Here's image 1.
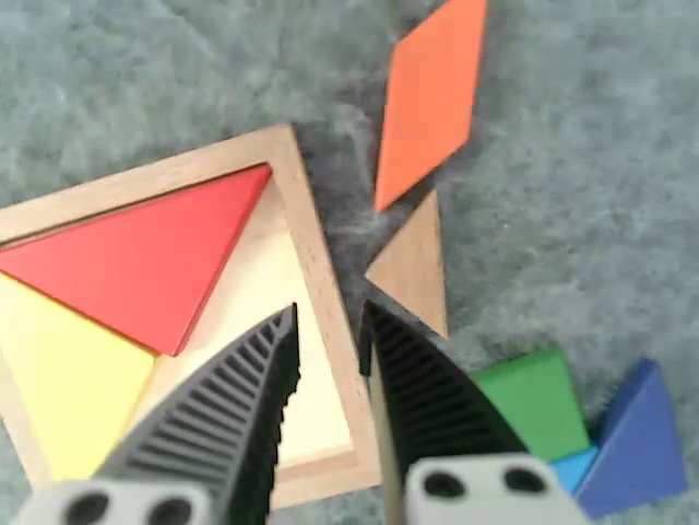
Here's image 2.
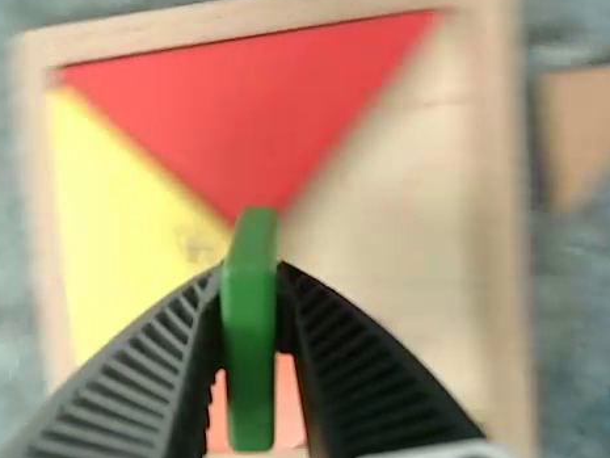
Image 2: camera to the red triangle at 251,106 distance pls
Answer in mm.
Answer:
Roughly 144 millimetres
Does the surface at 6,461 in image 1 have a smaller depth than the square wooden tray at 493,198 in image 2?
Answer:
No
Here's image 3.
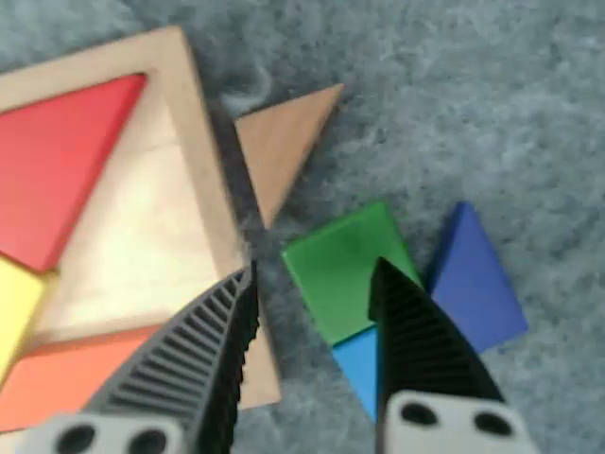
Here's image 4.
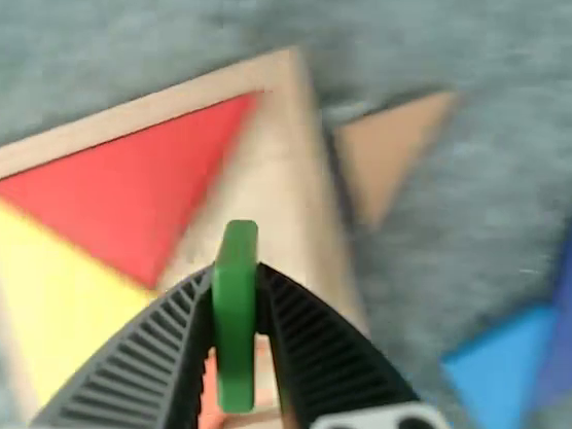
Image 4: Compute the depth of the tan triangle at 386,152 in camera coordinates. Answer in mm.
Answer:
Roughly 142 millimetres
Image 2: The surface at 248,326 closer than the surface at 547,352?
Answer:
Yes
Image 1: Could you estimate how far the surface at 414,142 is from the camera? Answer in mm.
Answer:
Roughly 151 millimetres
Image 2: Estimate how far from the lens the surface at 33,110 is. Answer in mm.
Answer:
Roughly 152 millimetres
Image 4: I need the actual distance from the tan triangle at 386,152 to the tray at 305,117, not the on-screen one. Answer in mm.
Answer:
Roughly 29 millimetres
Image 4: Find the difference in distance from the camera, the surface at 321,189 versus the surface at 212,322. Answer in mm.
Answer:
Roughly 32 millimetres
